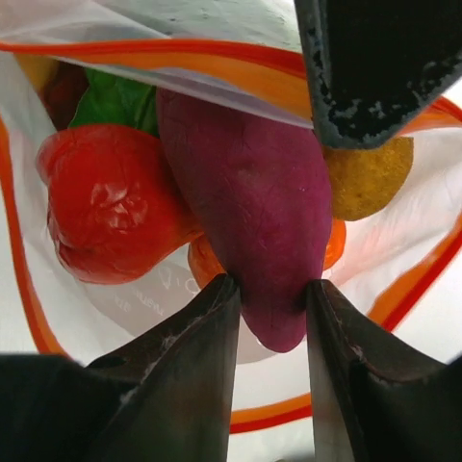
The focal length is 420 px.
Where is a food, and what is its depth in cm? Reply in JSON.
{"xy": [247, 164], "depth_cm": 12.1}
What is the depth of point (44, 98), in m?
0.229
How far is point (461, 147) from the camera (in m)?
0.487
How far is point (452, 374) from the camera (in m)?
0.034
